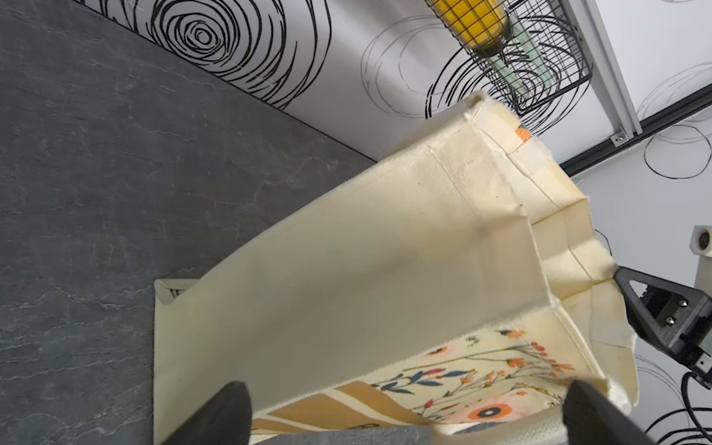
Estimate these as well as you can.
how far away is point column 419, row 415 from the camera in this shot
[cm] 25.3 cm.
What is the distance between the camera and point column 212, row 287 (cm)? 29.9 cm.
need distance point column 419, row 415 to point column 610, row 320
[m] 0.221 m.
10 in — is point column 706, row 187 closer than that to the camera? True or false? False.
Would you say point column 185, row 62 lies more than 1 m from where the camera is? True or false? False.
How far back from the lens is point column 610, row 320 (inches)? 13.1 in.
